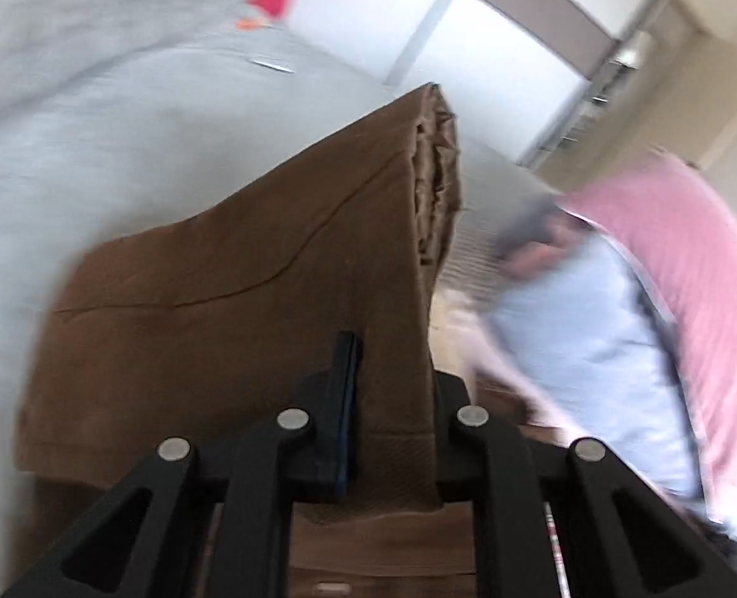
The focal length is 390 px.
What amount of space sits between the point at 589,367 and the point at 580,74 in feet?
5.777

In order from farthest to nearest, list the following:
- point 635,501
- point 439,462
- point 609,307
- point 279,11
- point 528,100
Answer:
point 528,100
point 279,11
point 609,307
point 439,462
point 635,501

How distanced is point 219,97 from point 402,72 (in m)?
1.350

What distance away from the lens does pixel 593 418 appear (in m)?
0.527

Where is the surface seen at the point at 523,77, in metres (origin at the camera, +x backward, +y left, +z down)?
(-1.580, -0.773, -1.080)

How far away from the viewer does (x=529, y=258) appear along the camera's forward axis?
498mm

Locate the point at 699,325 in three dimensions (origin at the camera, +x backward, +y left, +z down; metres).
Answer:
(-0.434, -0.506, 0.062)

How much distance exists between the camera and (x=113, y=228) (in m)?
0.372

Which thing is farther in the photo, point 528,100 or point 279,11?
point 528,100

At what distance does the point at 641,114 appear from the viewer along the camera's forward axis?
200.5cm

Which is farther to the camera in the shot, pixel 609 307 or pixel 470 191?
pixel 470 191

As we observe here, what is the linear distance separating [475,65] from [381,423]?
6.404 feet

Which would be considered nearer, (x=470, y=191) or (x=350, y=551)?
(x=350, y=551)

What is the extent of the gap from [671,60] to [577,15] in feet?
4.182

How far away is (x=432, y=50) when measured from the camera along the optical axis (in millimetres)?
1554

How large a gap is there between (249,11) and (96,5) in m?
0.685

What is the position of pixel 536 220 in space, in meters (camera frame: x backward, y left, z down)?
(-0.559, -0.265, -0.119)

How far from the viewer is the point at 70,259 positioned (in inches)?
12.76

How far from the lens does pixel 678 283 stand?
0.438 meters

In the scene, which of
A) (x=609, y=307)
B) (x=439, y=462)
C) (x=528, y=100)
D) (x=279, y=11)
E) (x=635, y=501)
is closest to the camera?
(x=635, y=501)

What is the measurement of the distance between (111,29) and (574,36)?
1.933 m

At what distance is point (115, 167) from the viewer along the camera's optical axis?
41.1 centimetres

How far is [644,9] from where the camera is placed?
45.54 inches
